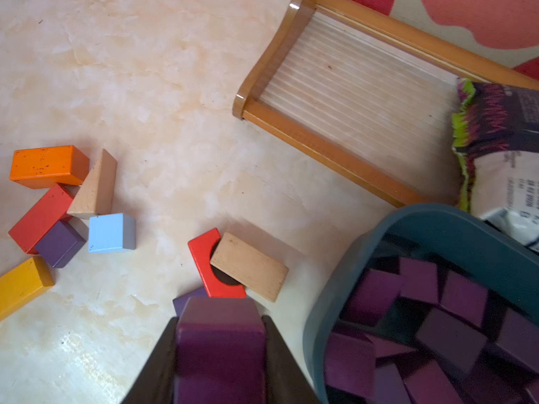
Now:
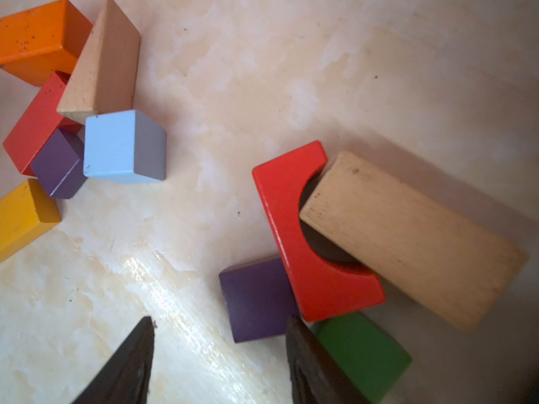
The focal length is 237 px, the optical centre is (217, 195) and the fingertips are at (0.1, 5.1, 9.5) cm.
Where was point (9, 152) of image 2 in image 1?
[14, 238]
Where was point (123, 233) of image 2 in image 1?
[106, 286]
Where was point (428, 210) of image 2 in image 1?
[257, 255]
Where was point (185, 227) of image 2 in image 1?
[149, 277]
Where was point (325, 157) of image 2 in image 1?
[219, 235]
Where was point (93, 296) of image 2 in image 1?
[82, 335]
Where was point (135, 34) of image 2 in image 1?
[114, 162]
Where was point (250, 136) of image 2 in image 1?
[185, 221]
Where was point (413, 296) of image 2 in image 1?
[254, 291]
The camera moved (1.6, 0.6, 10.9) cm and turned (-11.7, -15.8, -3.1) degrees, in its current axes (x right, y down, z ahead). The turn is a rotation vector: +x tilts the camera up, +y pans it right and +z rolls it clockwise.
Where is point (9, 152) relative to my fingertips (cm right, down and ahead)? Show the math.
In image 1: (14, 238)
Lens distortion: small
With the camera's turn undone = (14, 238) rotated by (11.7, 15.8, 3.1) degrees = (109, 178)
Shift in x = 109 - 9 = 100 px
Pixels from centre = 109 - 217 = -108 px
Depth = (focal length * move right - pixels from centre * move ahead) / shift = (237 * 1.6 - (-108) * 10.9) / 100 = (379.2 - (-1177.2)) / 100 = 1556.4 / 100 = 15.6 cm
Right of the camera ~ -13.8 cm
Down from the camera ~ -2.6 cm
From the fingertips = (right, down, depth) - fingertips = (-13.8, -2.6, 15.6) - (0.1, 5.1, 9.5) = (-13.9, -7.7, 6.1) cm
If I closed now, would that point be between the fingertips? no
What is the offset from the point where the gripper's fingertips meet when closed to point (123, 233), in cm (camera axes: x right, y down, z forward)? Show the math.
In image 1: (106, 286)
Lens distortion: small
With the camera's turn undone = (106, 286) rotated by (11.7, 15.8, 3.1) degrees = (179, 225)
Shift in x = 179 - 123 = 56 px
Pixels from centre = 179 - 217 = -38 px
Depth = (focal length * move right - pixels from centre * move ahead) / shift = (237 * 1.6 - (-38) * 10.9) / 56 = (379.2 - (-414.2)) / 56 = 793.4 / 56 = 14.2 cm
Right of the camera ~ -5.6 cm
Down from the camera ~ 2.1 cm
From the fingertips = (right, down, depth) - fingertips = (-5.6, 2.1, 14.2) - (0.1, 5.1, 9.5) = (-5.7, -3.0, 4.7) cm
If I closed now, would that point be between the fingertips? no
